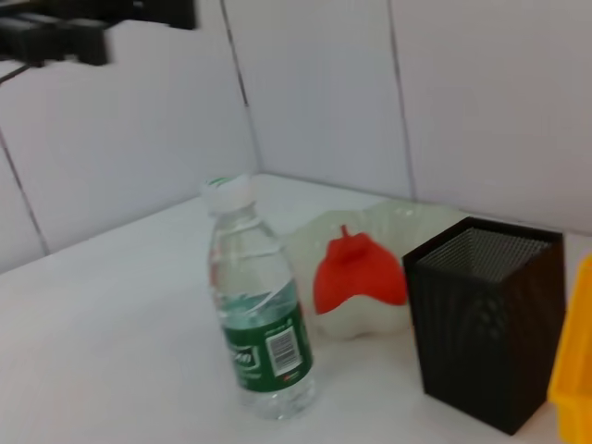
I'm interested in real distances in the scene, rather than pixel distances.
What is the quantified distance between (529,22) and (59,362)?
0.560m

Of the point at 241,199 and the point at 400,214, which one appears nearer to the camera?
the point at 241,199

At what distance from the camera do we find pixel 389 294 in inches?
19.15

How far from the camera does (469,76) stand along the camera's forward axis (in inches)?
23.88

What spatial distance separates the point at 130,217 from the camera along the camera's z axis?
3.153ft

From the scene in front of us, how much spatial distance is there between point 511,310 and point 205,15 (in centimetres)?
78.9

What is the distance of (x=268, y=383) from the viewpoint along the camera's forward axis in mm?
398

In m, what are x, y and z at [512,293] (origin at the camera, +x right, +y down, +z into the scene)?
(0.121, 0.040, 0.324)

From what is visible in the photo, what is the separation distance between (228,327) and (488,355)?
17.3 cm

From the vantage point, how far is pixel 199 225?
2.842ft

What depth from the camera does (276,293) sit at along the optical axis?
38.5 centimetres

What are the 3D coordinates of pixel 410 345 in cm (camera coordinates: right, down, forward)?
(8.9, 10.1, 46.4)

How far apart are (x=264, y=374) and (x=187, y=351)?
15.9 centimetres

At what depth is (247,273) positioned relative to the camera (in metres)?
0.379

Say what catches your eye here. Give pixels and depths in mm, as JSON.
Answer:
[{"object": "trash can", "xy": [573, 379], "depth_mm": 292}, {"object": "fruit plate", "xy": [407, 217], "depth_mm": 616}]

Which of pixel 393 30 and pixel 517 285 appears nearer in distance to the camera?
pixel 517 285

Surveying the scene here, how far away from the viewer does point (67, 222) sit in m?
0.913

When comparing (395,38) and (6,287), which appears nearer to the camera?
(395,38)
